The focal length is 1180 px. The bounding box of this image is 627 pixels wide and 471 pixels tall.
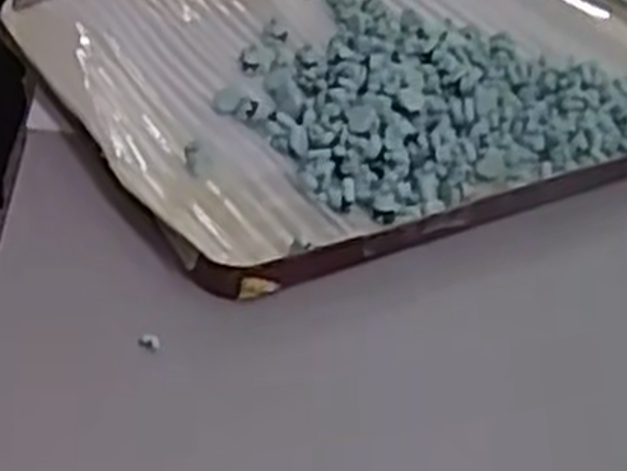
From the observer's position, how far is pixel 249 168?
47.2cm

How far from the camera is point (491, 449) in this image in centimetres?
41.7

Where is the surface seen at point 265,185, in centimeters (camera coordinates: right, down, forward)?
(-1.8, -1.9, 46.0)

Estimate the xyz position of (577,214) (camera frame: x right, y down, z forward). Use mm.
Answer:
(106, -8, 474)

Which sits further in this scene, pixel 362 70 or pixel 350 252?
pixel 362 70

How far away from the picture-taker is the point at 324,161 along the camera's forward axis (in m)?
0.469

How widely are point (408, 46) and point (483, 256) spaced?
0.139m

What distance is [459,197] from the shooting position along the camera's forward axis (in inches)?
18.02

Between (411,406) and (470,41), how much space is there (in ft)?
0.685

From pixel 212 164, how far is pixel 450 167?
0.094 m

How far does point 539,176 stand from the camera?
0.480 metres

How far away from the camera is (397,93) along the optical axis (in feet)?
1.641

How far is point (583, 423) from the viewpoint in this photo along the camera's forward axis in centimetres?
41.7

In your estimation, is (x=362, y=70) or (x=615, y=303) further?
(x=362, y=70)

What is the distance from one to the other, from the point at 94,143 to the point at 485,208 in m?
0.158

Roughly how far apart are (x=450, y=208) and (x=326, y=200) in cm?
4.8

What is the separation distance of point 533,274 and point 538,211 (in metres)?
0.042

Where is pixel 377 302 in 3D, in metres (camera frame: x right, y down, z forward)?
(0.023, 0.024, 0.428)

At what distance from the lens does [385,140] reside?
47.9 cm

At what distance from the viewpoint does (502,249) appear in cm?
44.8
